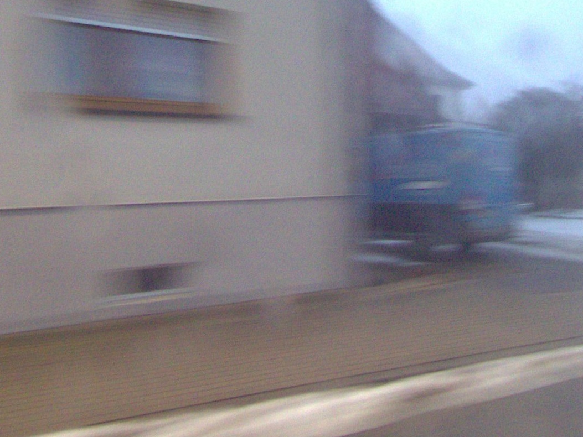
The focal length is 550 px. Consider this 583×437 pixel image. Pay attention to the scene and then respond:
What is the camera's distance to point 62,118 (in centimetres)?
540

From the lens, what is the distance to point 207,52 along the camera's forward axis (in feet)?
21.6

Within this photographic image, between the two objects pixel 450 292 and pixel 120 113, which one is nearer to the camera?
pixel 120 113

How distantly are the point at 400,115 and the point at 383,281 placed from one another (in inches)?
407

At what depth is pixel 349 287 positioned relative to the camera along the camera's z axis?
7.21 meters

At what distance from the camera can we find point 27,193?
5.29m

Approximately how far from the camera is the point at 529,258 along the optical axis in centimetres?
976

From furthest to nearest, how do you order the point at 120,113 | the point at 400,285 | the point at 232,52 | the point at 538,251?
the point at 538,251 > the point at 400,285 > the point at 232,52 > the point at 120,113

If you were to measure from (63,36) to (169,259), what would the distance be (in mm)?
2509

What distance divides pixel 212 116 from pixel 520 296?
4323 millimetres

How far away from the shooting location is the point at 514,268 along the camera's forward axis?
889 cm

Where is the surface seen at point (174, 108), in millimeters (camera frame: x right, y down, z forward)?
(-1306, -1198, 6202)

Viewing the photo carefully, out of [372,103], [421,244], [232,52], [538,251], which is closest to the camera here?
[232,52]

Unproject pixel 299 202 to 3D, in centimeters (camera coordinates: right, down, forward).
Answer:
(12, -20, 684)

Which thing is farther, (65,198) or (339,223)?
(339,223)

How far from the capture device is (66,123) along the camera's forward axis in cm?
543

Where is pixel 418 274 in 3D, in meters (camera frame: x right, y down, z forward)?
(1.92, 0.80, 8.08)

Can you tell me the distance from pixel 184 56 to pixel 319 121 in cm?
182

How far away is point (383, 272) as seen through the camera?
8698mm

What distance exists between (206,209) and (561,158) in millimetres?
14971

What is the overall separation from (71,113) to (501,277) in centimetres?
631

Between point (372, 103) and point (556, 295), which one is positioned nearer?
point (556, 295)

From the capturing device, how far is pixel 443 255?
34.5 feet
